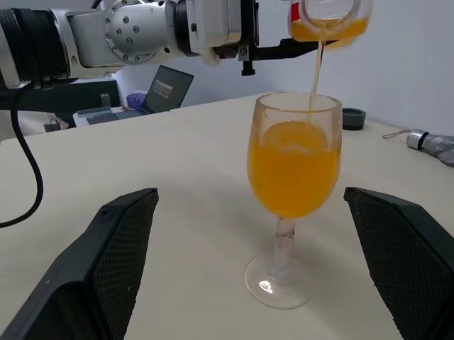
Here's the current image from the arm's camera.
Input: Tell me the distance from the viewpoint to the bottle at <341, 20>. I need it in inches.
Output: About 7.3 in.
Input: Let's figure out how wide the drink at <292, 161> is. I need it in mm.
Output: About 68 mm, judging by the image.
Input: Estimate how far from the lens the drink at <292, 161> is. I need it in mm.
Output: Roughly 192 mm.
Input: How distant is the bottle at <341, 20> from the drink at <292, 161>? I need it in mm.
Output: About 100 mm, straight-line.
